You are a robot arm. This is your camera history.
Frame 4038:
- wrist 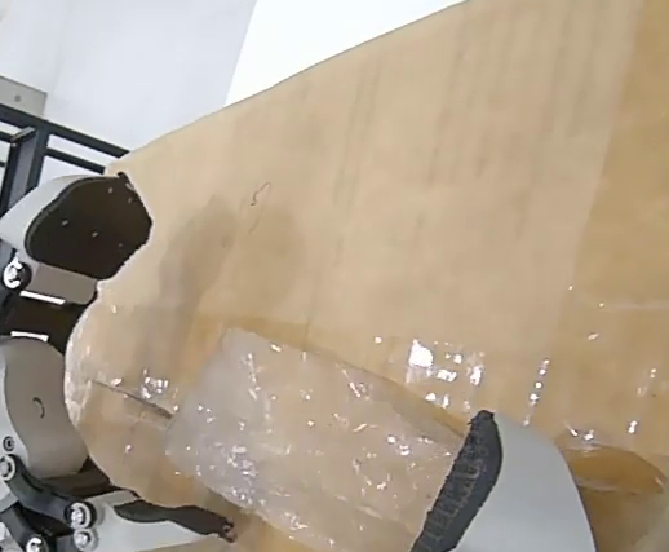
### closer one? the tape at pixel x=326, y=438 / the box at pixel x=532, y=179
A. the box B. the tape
A

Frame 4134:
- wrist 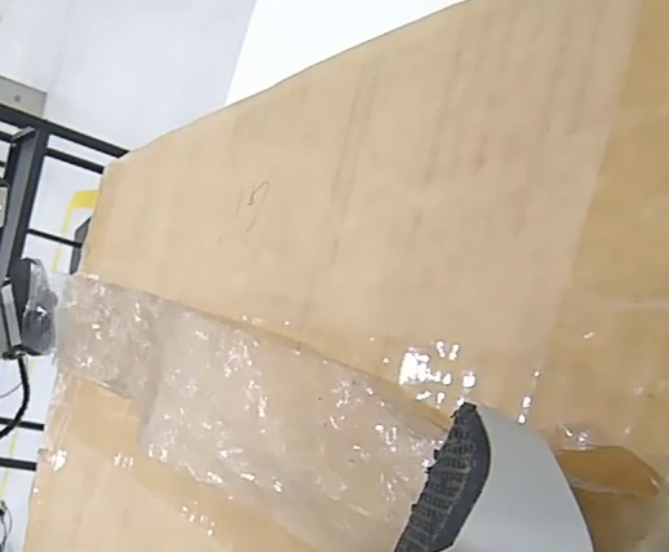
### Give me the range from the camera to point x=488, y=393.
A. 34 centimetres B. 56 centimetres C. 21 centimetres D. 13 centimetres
D

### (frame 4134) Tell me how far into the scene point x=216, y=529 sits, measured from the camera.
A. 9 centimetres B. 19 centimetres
B

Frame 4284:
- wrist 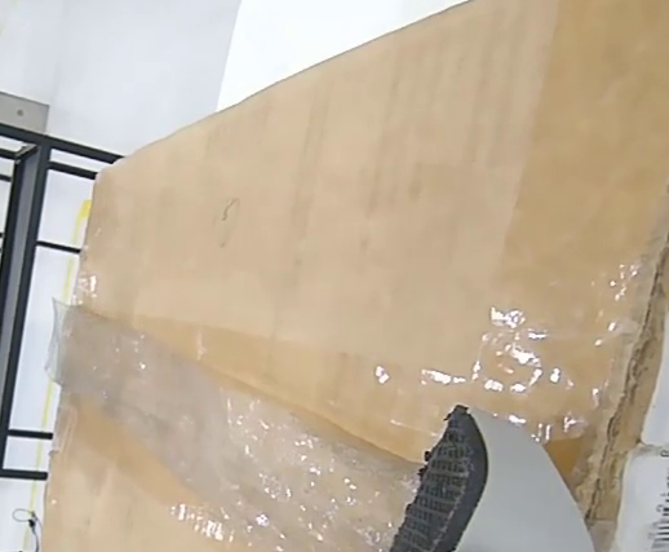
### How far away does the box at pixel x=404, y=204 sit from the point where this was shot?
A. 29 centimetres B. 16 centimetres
B

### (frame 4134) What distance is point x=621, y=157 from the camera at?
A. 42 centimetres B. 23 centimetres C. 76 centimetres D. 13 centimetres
D

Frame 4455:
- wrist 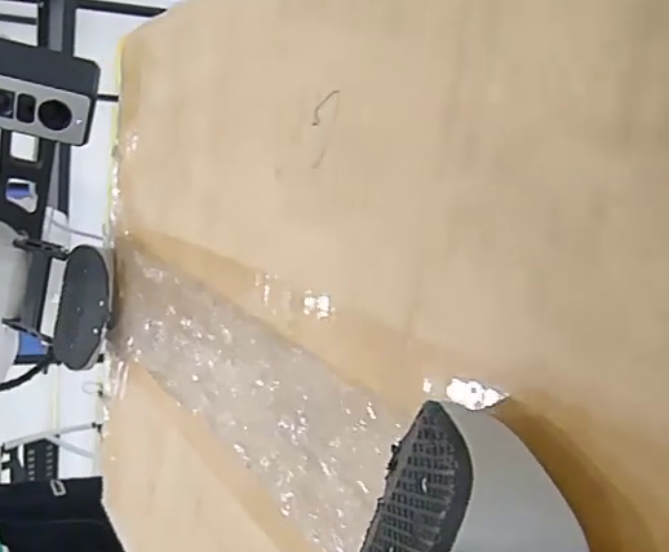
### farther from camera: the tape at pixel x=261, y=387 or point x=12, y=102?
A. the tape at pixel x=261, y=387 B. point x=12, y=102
B

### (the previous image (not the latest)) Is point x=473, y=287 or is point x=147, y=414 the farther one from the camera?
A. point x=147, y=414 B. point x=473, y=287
A

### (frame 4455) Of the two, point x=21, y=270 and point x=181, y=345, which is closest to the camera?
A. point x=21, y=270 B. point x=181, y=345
B

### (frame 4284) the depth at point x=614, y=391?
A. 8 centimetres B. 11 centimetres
B

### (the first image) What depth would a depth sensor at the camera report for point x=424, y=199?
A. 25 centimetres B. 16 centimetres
B

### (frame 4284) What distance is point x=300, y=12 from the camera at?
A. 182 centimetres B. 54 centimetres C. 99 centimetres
B

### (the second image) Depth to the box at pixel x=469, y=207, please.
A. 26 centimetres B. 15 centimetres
B

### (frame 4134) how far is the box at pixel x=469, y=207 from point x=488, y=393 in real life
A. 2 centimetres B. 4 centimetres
B

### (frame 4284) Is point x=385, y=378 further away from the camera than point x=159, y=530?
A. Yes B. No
B

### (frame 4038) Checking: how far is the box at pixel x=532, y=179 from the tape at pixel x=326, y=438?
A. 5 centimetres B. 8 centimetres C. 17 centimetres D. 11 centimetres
B

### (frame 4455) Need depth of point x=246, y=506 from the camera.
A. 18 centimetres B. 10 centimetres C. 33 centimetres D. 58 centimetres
A

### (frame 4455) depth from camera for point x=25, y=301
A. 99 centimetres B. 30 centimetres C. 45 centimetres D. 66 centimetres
B

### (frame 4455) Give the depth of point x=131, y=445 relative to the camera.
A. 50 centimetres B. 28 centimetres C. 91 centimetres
B

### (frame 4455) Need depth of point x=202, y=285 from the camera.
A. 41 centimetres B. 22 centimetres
B

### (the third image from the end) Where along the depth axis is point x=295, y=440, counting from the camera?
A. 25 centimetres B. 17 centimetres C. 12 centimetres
B

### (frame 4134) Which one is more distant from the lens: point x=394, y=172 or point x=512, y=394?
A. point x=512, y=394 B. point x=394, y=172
B

